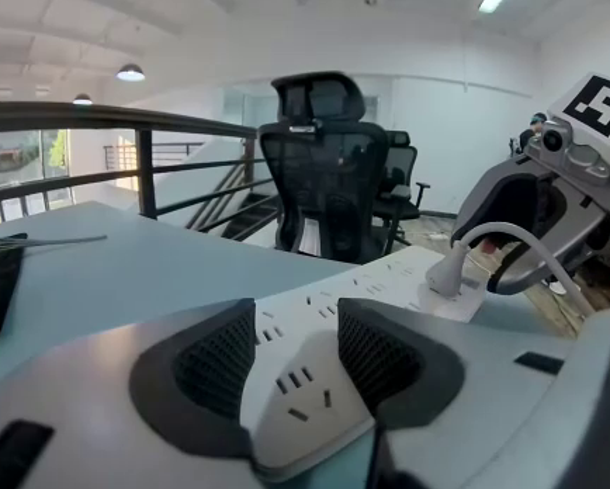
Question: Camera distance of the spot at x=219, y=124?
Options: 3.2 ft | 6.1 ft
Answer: 3.2 ft

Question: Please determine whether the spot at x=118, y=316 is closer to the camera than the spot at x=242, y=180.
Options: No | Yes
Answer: Yes

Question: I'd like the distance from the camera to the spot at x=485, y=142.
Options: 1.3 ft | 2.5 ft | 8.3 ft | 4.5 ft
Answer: 8.3 ft

